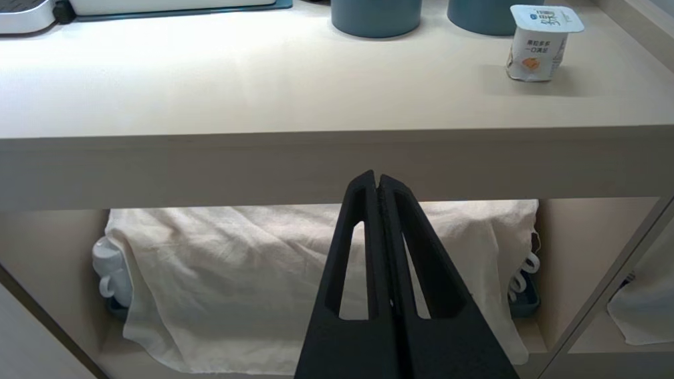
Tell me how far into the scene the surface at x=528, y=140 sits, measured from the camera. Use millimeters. Approx. 414 mm.
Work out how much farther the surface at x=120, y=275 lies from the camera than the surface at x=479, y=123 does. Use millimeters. Approx. 324 mm.
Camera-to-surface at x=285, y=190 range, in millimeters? Approx. 457 mm.
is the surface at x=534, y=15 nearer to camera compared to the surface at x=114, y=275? Yes.
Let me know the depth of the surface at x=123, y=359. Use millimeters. Approx. 778 mm.
